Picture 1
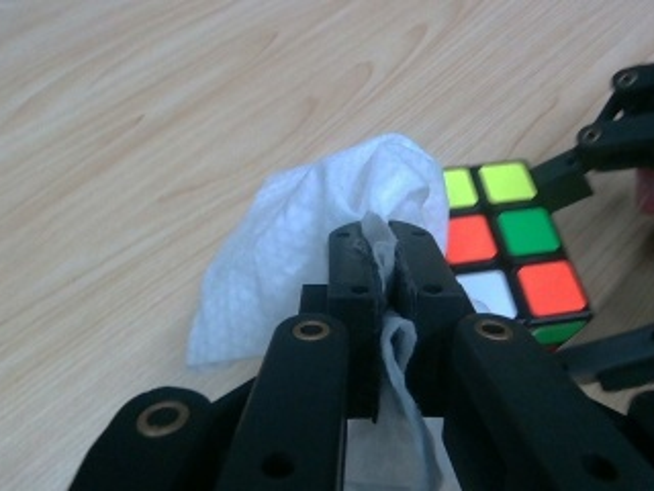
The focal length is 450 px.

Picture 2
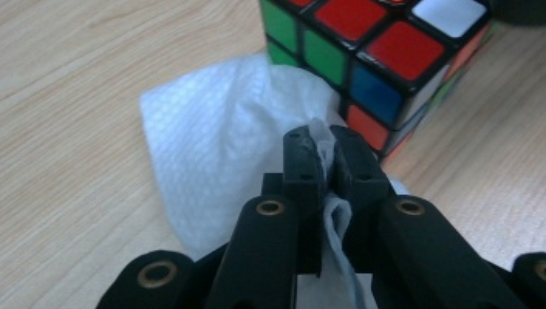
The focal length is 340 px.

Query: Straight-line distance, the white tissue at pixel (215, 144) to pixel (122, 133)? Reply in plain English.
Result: The direct distance between the white tissue at pixel (215, 144) and pixel (122, 133) works out to 6.3 centimeters.
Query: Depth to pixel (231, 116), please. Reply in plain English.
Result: The depth at pixel (231, 116) is 10.1 centimeters.
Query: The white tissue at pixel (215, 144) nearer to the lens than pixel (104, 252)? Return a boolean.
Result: True
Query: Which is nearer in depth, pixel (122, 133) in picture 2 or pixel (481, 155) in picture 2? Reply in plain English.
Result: Of pixel (122, 133) in picture 2 and pixel (481, 155) in picture 2, the shallower in depth is pixel (481, 155) in picture 2.
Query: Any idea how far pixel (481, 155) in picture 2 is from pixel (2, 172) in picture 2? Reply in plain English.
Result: Straight-line distance, pixel (481, 155) in picture 2 to pixel (2, 172) in picture 2: 19.5 centimeters.
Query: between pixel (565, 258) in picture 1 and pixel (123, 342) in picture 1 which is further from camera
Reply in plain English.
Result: Between pixel (565, 258) in picture 1 and pixel (123, 342) in picture 1, the more distant from the lens is pixel (123, 342) in picture 1.
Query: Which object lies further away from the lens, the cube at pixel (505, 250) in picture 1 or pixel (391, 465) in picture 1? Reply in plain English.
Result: Out of the cube at pixel (505, 250) in picture 1 and pixel (391, 465) in picture 1, the one further from the camera is the cube at pixel (505, 250) in picture 1.
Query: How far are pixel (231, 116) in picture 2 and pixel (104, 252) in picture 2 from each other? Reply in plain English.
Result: Measured point to point, pixel (231, 116) in picture 2 and pixel (104, 252) in picture 2 are 7.3 centimeters apart.
